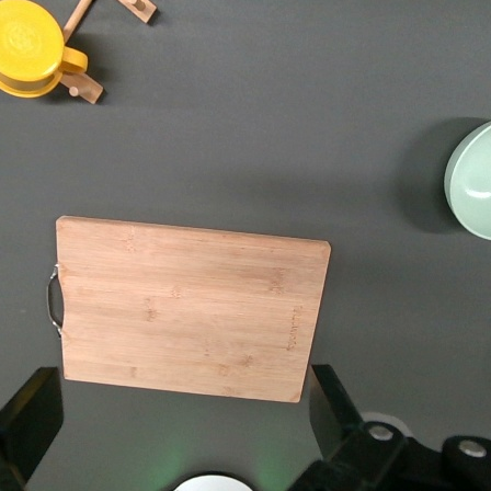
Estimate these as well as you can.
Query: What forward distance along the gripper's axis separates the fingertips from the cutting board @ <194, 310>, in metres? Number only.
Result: 0.373
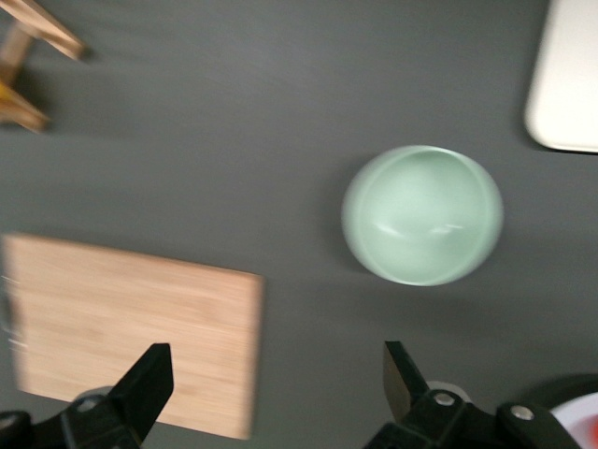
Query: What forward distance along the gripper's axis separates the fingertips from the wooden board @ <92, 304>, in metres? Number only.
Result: 0.299
